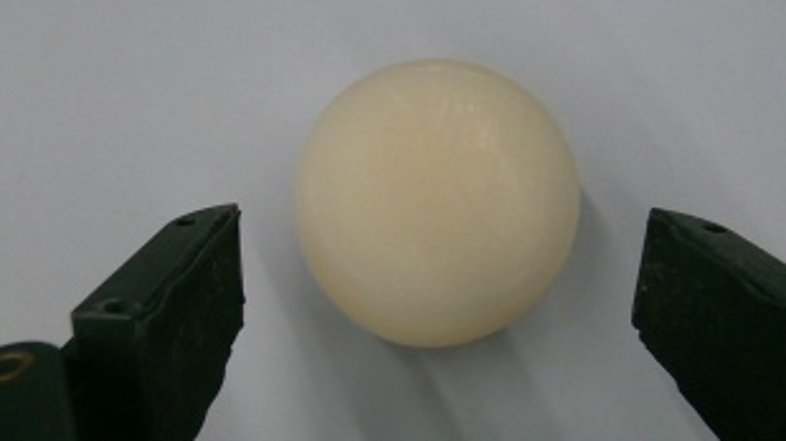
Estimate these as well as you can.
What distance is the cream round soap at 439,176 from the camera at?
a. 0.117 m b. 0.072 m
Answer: a.
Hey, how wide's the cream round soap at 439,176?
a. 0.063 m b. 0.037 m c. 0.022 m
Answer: a.
